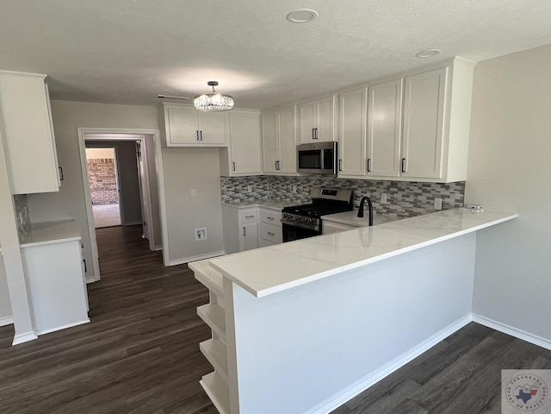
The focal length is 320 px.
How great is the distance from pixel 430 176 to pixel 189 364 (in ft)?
8.30

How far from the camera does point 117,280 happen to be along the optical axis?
4.27 m

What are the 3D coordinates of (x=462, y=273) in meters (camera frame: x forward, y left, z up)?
(2.85, -1.69, -0.60)

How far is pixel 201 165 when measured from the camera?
4.92m

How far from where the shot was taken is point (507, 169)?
8.52ft

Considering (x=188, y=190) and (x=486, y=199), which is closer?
(x=486, y=199)

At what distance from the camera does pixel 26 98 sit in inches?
105

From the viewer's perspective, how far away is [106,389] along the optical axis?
2.21 m

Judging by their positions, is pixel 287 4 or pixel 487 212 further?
pixel 487 212

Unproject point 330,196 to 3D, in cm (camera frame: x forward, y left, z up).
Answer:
(416, -72, 14)

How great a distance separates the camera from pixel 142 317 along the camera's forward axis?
127 inches

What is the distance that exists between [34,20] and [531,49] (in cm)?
328

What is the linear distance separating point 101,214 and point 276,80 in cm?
889

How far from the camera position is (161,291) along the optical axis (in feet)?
12.7

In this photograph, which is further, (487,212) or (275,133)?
(275,133)

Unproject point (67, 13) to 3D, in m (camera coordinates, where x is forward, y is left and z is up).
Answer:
(1.60, 1.06, 0.98)

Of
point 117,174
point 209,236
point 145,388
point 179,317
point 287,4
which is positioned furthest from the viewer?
point 117,174

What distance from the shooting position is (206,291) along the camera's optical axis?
12.5 feet

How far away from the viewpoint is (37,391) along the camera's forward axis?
2223mm

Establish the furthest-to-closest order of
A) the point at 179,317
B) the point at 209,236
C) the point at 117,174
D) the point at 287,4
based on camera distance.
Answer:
the point at 117,174 > the point at 209,236 > the point at 179,317 > the point at 287,4

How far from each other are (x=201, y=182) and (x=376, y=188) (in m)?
2.66

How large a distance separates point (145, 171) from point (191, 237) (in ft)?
5.46

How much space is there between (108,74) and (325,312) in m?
2.62
